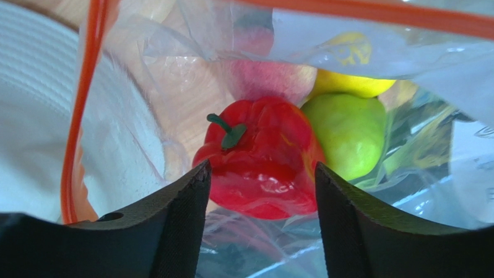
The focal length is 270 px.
A list of the two items meant to run from left to right was accidentally written right to left. Which item heads that mistaken list, the red pepper @ (261, 148) or the yellow fruit @ (351, 83)?
(a) the yellow fruit
(b) the red pepper

a

Using top-left origin pixel coordinates, which of the red pepper @ (261, 148) or the yellow fruit @ (351, 83) has the minimum vertical coordinate?
(a) the yellow fruit
(b) the red pepper

a

If the photo is rotated 90 degrees clockwise, which ends up farther right: the red pepper @ (261, 148) or the yellow fruit @ (351, 83)?
(a) the yellow fruit
(b) the red pepper

a

Which side of the yellow fruit @ (351, 83) do I put my fingers on to slide it farther from the gripper, left or right, in the camera view?
(a) right
(b) left

b

